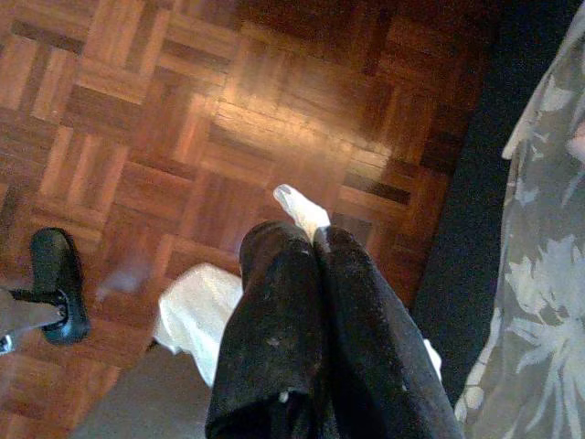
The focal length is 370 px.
(1) Length of the straight line joining the patterned cloth near (540, 302) and the spot at (408, 84)? [mm] Say it as you would aloud.
Solution: Four hundred sixty-four millimetres.
(2) Where along the depth axis is the spot at (408, 84), counting from the camera? [mm] Say it as you would aloud.
Solution: Six hundred ninety-three millimetres.
(3) How far into the scene is the patterned cloth near (540, 302), counting from the camera? [mm] Say it as you would aloud.
Solution: Three hundred seventy-two millimetres.
